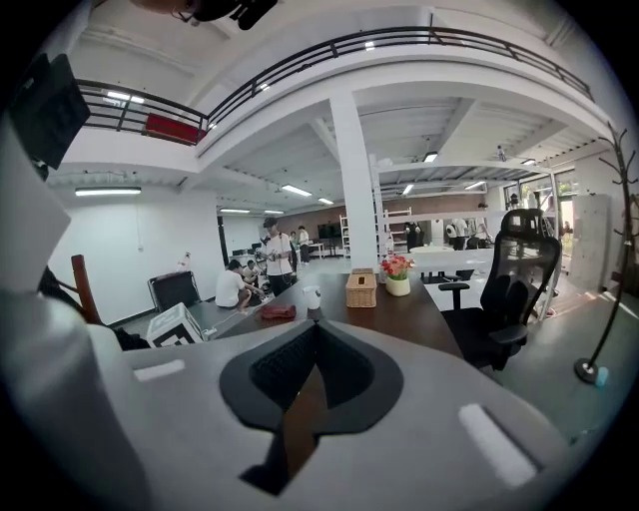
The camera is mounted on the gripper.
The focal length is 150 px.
Operator: From the viewpoint of this shot, is the point at (x=279, y=288) under 5 meters away? (yes/no)
Robot: yes
Operator: How much distance separates the camera from the point at (x=187, y=279) in m?
Robot: 2.28
Operator: Estimate the distance between the camera and the point at (x=424, y=141). (Unit: m)
Robot: 1.94
Operator: Please compare the point at (x=383, y=279) and the point at (x=288, y=119) and say which is nearer to the camera.
Robot: point at (x=383, y=279)
Operator: Measure the point at (x=383, y=279) to the point at (x=195, y=250), straight line. (Unit: m)
Robot: 3.76
